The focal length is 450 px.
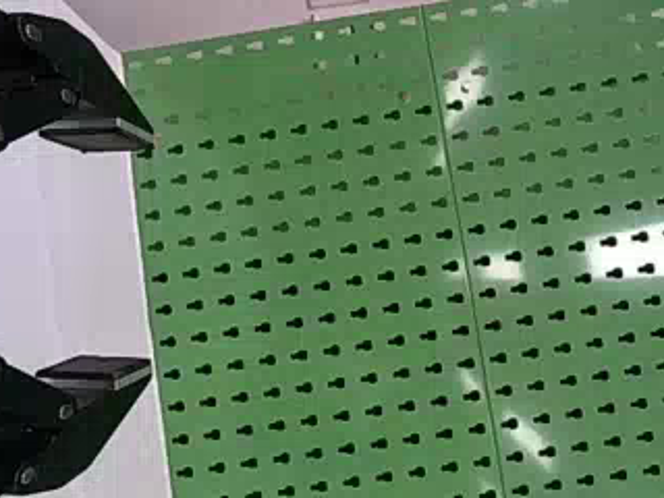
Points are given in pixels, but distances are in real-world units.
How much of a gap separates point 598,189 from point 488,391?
35.8 cm

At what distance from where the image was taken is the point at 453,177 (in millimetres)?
699

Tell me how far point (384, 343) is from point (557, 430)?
29.2cm

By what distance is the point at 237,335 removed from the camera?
0.709m

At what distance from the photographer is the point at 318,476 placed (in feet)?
2.214

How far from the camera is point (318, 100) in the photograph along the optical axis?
2.354 ft

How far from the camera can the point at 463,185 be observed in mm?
697

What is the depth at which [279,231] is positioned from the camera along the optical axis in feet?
2.313

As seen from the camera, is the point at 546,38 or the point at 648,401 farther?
the point at 546,38

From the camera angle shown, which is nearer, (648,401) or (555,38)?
(648,401)

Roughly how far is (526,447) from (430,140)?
0.494 meters

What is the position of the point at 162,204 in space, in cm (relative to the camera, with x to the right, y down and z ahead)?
(-26.7, -7.0, 71.5)

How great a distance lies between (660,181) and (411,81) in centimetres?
42.1

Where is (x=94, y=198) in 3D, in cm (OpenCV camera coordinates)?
(-32.6, -7.0, 62.1)

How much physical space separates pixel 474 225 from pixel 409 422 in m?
0.318

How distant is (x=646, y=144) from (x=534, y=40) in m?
0.242

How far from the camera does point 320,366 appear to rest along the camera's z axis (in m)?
0.686

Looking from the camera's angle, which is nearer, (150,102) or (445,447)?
(445,447)

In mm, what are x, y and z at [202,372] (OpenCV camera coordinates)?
(-200, 191, 693)

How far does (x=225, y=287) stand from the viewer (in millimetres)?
700

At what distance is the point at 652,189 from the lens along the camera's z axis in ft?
2.245
